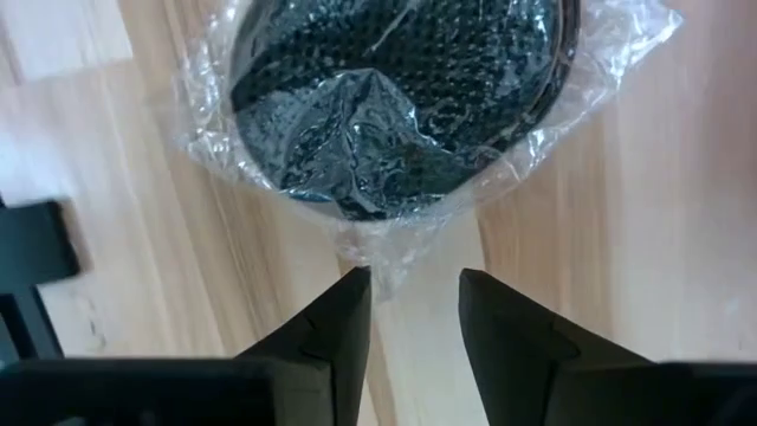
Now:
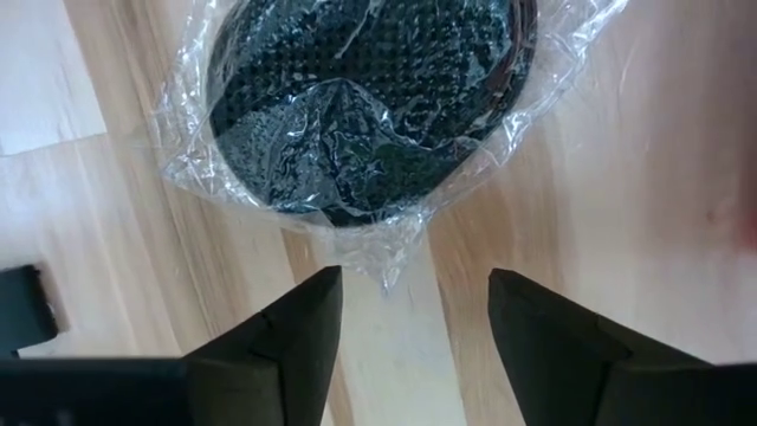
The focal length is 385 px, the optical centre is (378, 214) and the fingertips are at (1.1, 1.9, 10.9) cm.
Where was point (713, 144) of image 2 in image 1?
out of view
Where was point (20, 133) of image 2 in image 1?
[42, 56]
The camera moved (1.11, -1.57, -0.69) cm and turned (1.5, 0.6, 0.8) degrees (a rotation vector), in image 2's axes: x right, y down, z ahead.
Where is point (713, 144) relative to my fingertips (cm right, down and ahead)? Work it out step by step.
Match in image 1: out of view, so can't triangulate
Depth ≈ 11.1 cm
Right of the camera = (x - centre x) × depth / focal length = (713 - 378) × 11.1 / 385 = 9.7 cm
Down from the camera = (y - centre y) × depth / focal length = (144 - 214) × 11.1 / 385 = -2.0 cm
From the fingertips = (right, down, depth) - fingertips = (9.7, -2.0, 11.1) - (1.1, 1.9, 10.9) = (8.6, -3.9, 0.2) cm
Is that point where the fingertips would close? no
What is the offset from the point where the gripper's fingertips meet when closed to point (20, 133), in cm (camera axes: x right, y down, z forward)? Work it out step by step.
Match in image 1: (42, 56)
Lens distortion: small
Corrected for the turn = (42, 56) rotated by (-1.5, -0.6, -0.8) degrees = (36, 71)
Disparity in y = 71 - 133 = -62 px
Pixels from centre = 71 - 214 = -143 px
Depth = (focal length × move down - pixels from centre × move ahead) / disparity = (385 × (-1.57) - (-143) × (-0.69)) / (-62) = (-604.45 - 98.67) / (-62) = -703.12 / (-62) = 11.3 cm
Right of the camera = (x - centre x) × depth / focal length = (20 - 378) × 11.3 / 385 = -10.5 cm
Down from the camera = (y - centre y) × depth / focal length = (133 - 214) × 11.3 / 385 = -2.4 cm
From the fingertips = (right, down, depth) - fingertips = (-10.5, -2.4, 11.3) - (1.1, 1.9, 10.9) = (-11.6, -4.3, 0.4) cm
Is that point where the fingertips would close? no
